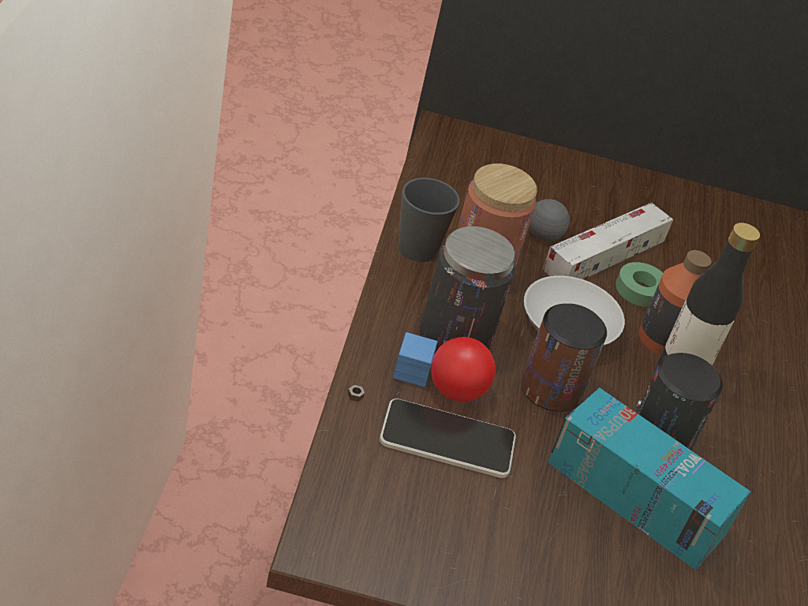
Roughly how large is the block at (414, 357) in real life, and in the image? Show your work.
Real size ≈ 5.3 cm
Edge pixels: (408, 382), (421, 337)
Apparent size = √((421 - 408)² + (382 - 337)²) = 47 px
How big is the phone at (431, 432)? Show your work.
Real size ≈ 14.6 cm
Edge pixels: (384, 420), (512, 455)
Apparent size = √((512 - 384)² + (455 - 420)²) = 133 px
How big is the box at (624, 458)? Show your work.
Real size ≈ 20.3 cm
Edge pixels: (567, 417), (726, 533)
Apparent size = √((726 - 567)² + (533 - 417)²) = 197 px
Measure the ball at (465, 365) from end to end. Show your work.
Real size ≈ 7.2 cm
Edge pixels: (440, 391), (485, 346)
Apparent size = √((485 - 440)² + (391 - 346)²) = 64 px
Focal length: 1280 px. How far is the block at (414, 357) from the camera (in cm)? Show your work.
Distance from the camera = focal length · real size / apparent size = 1280 · 5.3 / 47 = 144.3 cm
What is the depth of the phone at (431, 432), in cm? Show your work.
Distance from the camera = focal length · real size / apparent size = 1280 · 14.6 / 133 = 140.5 cm
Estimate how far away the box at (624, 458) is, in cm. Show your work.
Distance from the camera = focal length · real size / apparent size = 1280 · 20.3 / 197 = 131.9 cm
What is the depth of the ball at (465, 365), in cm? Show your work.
Distance from the camera = focal length · real size / apparent size = 1280 · 7.2 / 64 = 144.0 cm
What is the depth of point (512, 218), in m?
1.53
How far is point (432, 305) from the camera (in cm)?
148.4
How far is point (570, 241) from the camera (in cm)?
166.3
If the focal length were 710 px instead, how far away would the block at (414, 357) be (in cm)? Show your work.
Distance from the camera = focal length · real size / apparent size = 710 · 5.3 / 47 = 80.1 cm
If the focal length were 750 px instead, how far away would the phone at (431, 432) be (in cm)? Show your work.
Distance from the camera = focal length · real size / apparent size = 750 · 14.6 / 133 = 82.3 cm
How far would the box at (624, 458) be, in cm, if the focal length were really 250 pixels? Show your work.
Distance from the camera = focal length · real size / apparent size = 250 · 20.3 / 197 = 25.8 cm
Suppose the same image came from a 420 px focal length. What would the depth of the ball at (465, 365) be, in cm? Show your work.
Distance from the camera = focal length · real size / apparent size = 420 · 7.2 / 64 = 47.2 cm
